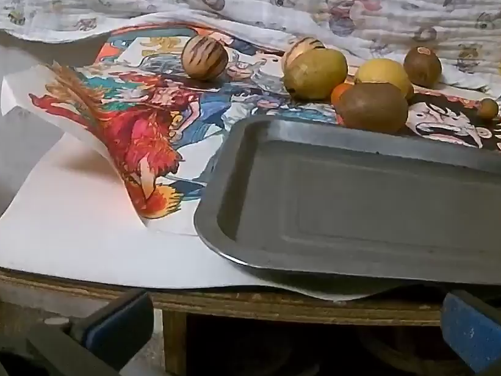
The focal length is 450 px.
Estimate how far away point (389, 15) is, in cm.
61.4
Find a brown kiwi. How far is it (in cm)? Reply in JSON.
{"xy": [371, 106], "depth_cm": 40.2}
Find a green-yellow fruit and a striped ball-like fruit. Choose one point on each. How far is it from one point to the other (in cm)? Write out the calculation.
Green-yellow fruit: at (315, 74), depth ≈ 45.3 cm
Striped ball-like fruit: at (204, 58), depth ≈ 45.4 cm
Offset across the image ≈ 11.8 cm
Depth offset = 45.4 - 45.3 = 0.1 cm
Total distance = √(offset across the image² + depth offset²) = √(11.8² + 0.1²) = 11.8 cm
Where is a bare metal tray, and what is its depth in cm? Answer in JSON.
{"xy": [416, 213], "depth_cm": 30.0}
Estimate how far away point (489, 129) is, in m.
0.504
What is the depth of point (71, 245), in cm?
21.4
